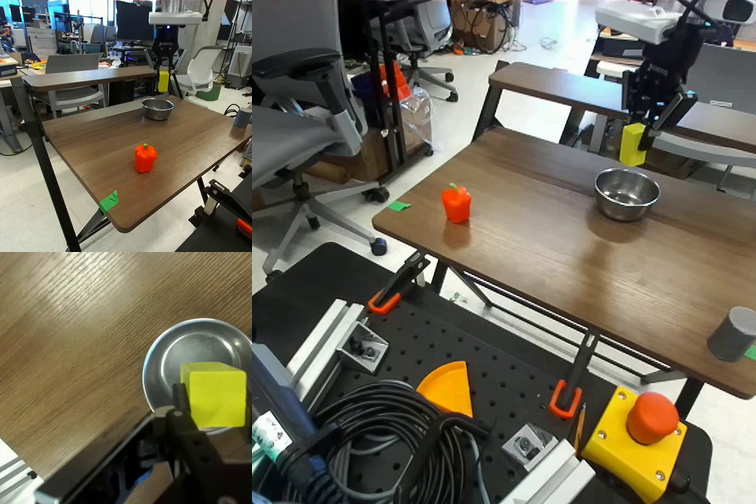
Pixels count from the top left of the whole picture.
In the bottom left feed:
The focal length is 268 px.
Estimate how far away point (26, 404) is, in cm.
33.6
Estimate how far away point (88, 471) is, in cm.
8.8
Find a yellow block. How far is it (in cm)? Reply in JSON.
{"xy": [217, 400], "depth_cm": 14.9}
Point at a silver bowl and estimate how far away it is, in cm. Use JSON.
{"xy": [199, 346], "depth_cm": 30.2}
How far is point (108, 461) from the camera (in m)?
0.093
